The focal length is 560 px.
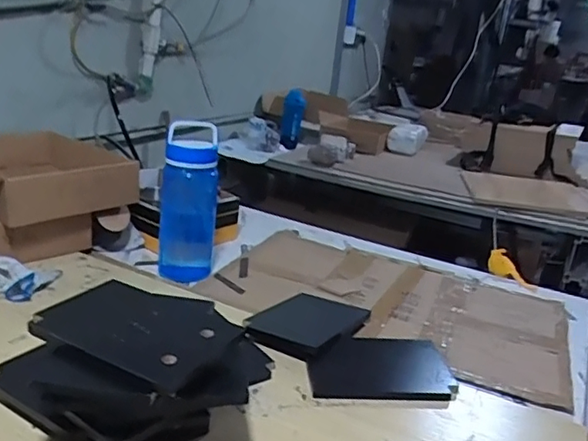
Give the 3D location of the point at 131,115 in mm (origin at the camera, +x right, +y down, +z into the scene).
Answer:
(-470, -304, 1602)

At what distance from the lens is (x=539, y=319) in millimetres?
1022

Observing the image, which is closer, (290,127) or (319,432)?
(319,432)

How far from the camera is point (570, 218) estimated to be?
5.093ft

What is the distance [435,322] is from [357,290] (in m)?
0.165

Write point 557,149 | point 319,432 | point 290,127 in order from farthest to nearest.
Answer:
point 290,127
point 557,149
point 319,432

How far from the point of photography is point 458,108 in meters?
2.644

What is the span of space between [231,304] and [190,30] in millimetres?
1347

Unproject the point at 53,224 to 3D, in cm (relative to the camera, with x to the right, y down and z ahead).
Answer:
(-43.6, 0.8, 100.5)

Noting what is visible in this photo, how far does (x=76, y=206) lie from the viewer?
1.015 meters

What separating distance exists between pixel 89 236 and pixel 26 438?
51.9 cm

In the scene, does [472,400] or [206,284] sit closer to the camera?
[472,400]

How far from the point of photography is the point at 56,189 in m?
0.969

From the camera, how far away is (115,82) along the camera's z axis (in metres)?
1.503

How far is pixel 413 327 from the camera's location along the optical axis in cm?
94.0

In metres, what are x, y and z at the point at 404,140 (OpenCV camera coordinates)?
(0.402, -0.289, 2.015)

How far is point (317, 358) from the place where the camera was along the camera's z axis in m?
0.761

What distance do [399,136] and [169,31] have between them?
86.3 cm

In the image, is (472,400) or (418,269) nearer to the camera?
(472,400)

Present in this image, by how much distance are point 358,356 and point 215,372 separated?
0.874 feet

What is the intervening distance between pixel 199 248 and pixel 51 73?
69.7 centimetres

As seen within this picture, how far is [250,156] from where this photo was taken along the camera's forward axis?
1822 millimetres

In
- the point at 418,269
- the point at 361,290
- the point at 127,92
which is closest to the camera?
the point at 361,290
